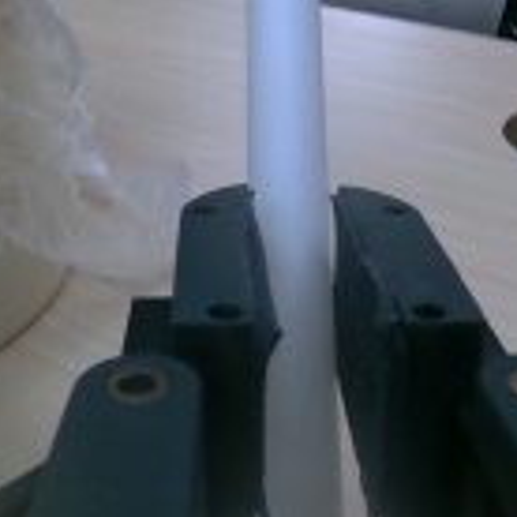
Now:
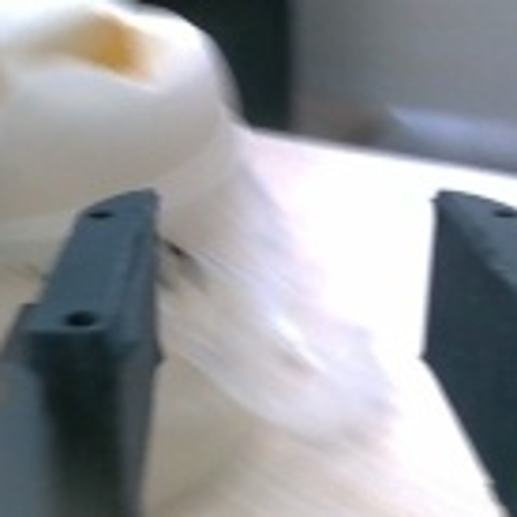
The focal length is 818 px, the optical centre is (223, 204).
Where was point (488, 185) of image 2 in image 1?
[320, 14]
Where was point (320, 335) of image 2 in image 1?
[135, 173]
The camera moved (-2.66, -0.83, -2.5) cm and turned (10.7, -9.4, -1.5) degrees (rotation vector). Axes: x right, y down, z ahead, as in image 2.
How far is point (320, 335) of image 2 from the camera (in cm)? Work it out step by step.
Same point in image 1: (135, 173)
Lens distortion: small
Corrected for the turn = (135, 173) rotated by (-10.7, 9.4, 1.5) degrees = (269, 326)
Parallax in x = 269 - 320 = -51 px
Pixels from centre = 269 - 223 = 46 px
Depth = (focal length · move right - pixels from centre · move ahead) / parallax = (818 · (-2.66) - 46 · (-2.5)) / (-51) = (-2175.88 - (-115)) / (-51) = -2060.88 / (-51) = 40.4 cm
